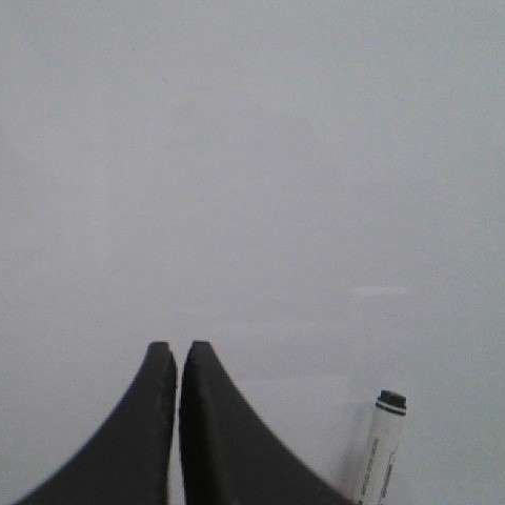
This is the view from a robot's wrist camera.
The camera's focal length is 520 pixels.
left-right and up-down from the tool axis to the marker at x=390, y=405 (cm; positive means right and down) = [11.1, 10.6]
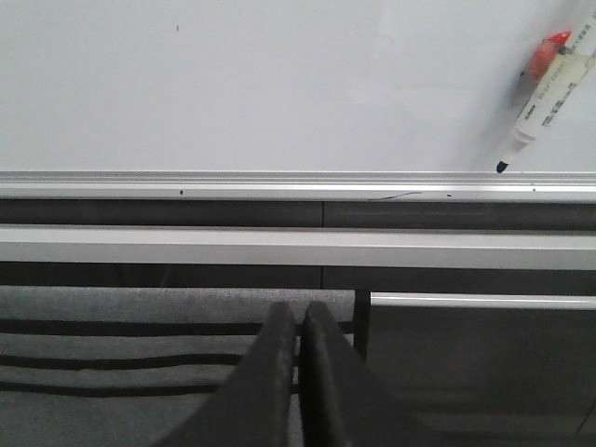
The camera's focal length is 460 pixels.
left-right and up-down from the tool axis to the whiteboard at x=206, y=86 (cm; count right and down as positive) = [-4.8, -4.4]
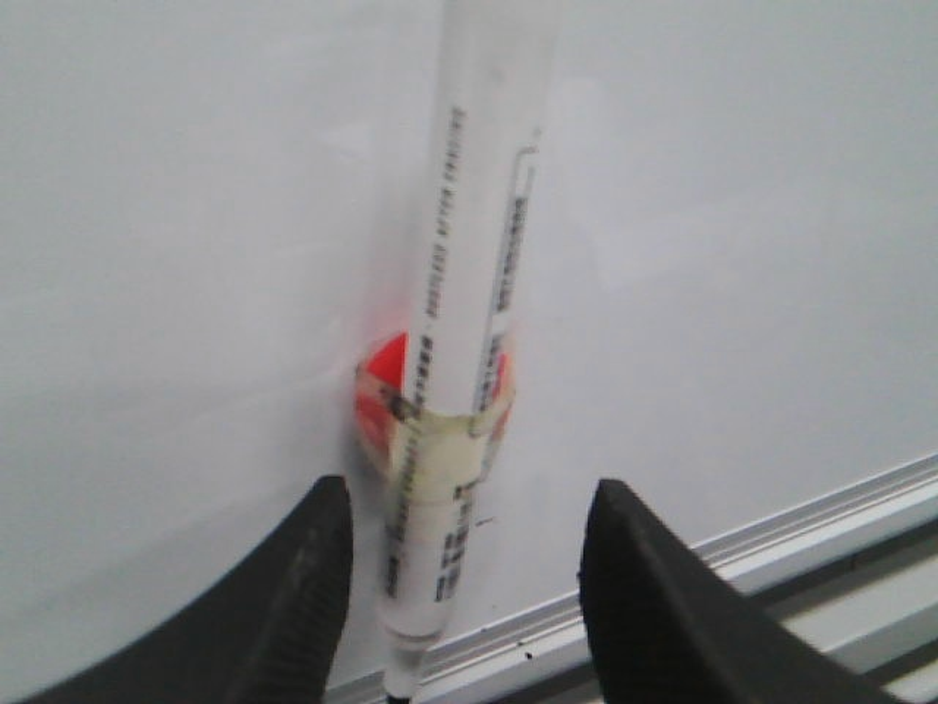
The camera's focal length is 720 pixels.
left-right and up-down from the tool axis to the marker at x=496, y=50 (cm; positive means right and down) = [0.4, -7.2]
